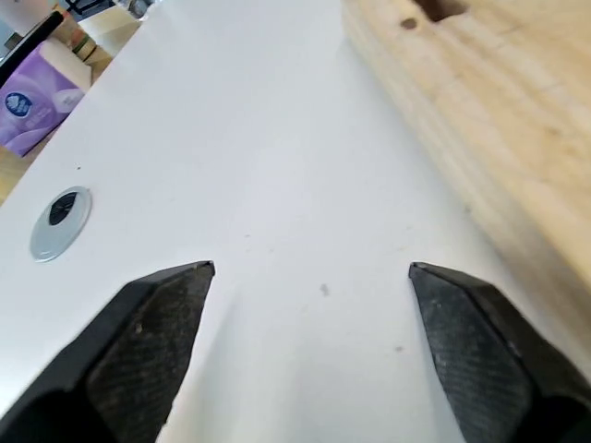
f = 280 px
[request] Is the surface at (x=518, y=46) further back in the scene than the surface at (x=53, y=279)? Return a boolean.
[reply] false
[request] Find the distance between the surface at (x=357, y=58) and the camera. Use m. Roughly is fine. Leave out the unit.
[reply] 0.16
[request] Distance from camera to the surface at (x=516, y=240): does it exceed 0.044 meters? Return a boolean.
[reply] true
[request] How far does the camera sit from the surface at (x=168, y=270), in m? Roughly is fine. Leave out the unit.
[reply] 0.09
